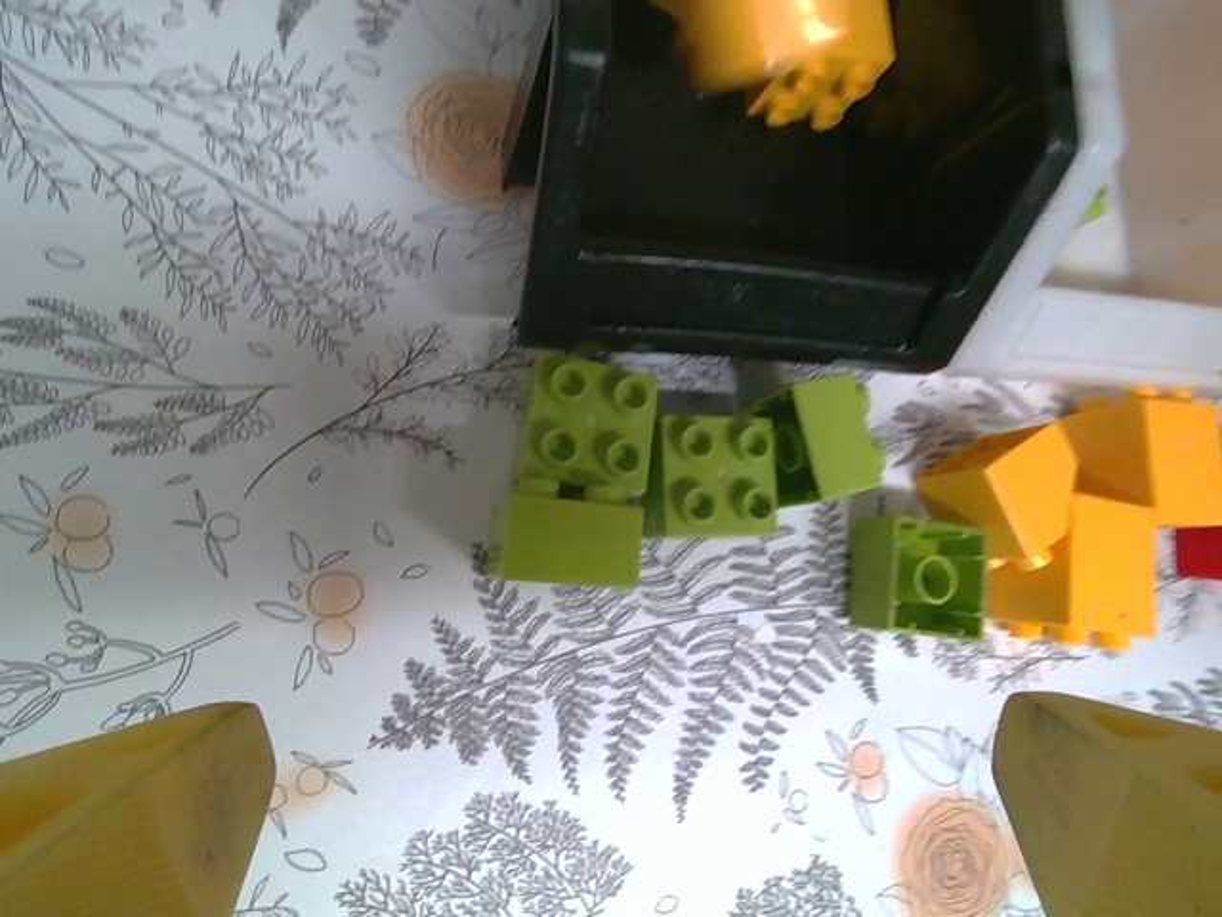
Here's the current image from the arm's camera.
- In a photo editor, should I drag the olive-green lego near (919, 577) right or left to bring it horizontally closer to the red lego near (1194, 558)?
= right
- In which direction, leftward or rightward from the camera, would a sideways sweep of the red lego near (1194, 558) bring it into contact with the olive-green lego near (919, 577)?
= leftward
